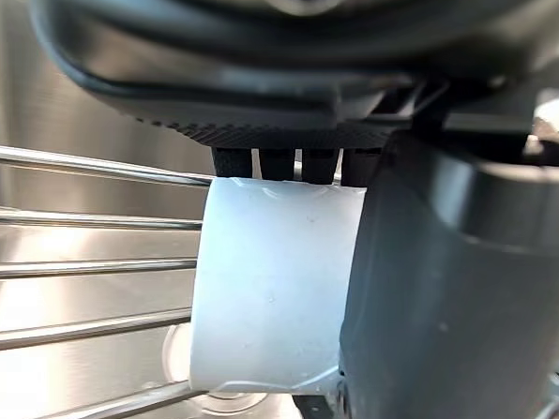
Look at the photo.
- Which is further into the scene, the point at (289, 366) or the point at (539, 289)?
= point at (289, 366)
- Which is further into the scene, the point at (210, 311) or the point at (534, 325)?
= point at (210, 311)
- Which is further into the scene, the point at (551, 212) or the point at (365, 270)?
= point at (365, 270)
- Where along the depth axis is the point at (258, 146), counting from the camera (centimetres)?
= 8.5
